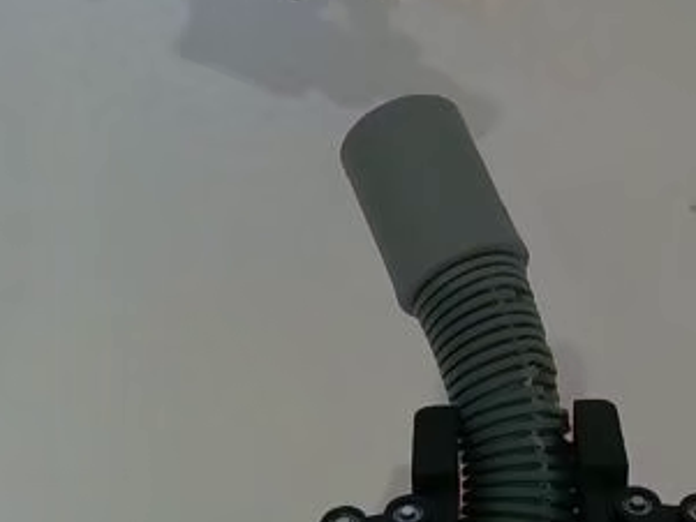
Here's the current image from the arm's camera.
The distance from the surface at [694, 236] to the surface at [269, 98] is 0.180 m.
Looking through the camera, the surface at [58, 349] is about 0.320 m away.
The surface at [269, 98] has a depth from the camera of 0.377 m.
